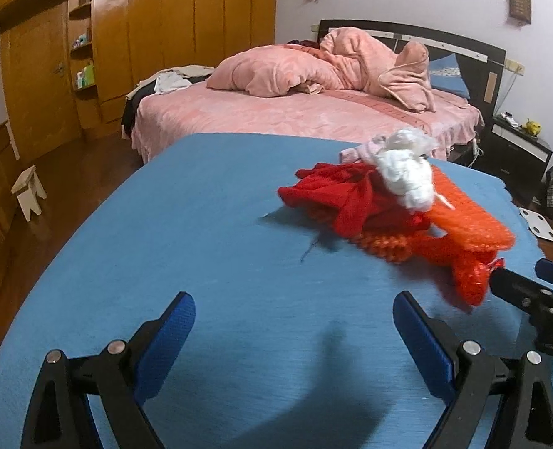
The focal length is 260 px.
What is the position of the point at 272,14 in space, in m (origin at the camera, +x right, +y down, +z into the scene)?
(-0.118, -2.838, 2.590)

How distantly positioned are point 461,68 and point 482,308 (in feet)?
7.035

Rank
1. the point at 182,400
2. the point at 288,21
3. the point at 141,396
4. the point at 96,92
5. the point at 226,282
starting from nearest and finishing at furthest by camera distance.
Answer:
the point at 141,396, the point at 182,400, the point at 226,282, the point at 96,92, the point at 288,21

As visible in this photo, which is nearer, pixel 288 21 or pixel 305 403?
pixel 305 403

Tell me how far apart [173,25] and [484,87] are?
3048mm

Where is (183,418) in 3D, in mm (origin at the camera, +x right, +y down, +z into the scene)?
(-55, 108, 106)

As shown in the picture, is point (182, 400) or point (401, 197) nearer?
point (182, 400)

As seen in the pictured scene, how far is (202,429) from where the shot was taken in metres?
0.102

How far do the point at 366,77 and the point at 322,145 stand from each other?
870 mm

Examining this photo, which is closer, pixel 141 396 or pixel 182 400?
pixel 141 396

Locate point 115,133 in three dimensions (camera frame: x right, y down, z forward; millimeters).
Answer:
(-1814, -1007, 2315)

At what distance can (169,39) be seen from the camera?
2088 millimetres

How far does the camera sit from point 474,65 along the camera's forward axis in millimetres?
1217

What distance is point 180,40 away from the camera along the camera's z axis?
7.143 feet

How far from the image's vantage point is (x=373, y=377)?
0.410 feet

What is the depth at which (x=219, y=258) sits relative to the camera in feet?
0.672

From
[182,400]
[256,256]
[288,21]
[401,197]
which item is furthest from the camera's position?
[288,21]

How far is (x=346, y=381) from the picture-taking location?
0.412 ft

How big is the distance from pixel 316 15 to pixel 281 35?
69.4 centimetres

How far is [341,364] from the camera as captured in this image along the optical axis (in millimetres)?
134

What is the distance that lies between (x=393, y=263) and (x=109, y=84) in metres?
2.977

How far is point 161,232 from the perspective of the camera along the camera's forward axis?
231mm

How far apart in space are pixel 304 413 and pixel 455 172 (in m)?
0.401
